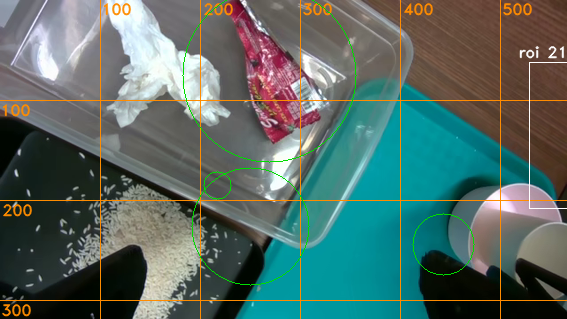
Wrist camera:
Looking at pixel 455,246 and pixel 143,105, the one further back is pixel 455,246.
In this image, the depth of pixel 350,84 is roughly 31.7 cm.
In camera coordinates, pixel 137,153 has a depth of 28.6 cm.
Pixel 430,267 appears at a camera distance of 9.0 cm.
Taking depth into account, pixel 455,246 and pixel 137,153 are 36.4 cm apart.
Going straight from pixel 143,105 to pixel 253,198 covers 14.2 cm.
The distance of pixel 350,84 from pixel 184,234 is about 24.0 cm.
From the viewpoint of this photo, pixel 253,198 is 31.3 cm away.
